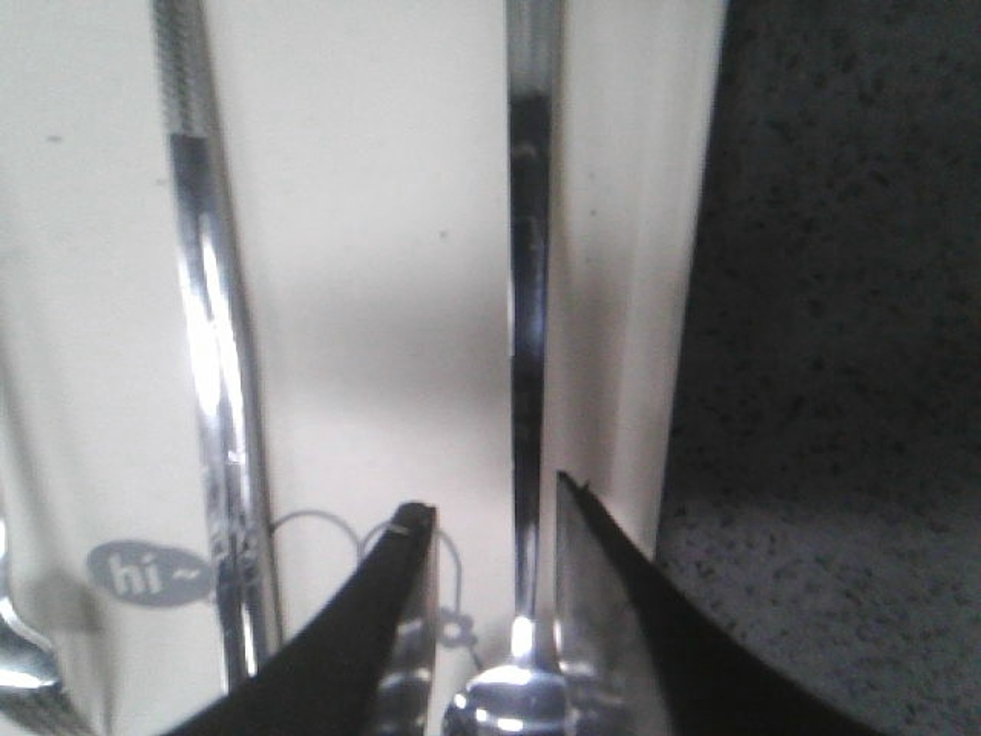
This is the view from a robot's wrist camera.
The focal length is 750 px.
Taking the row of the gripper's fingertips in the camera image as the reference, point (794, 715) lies below it.
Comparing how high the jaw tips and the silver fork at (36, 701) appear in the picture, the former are higher.
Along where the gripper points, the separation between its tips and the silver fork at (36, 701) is 0.04 m.
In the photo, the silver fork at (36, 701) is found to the left of the gripper.
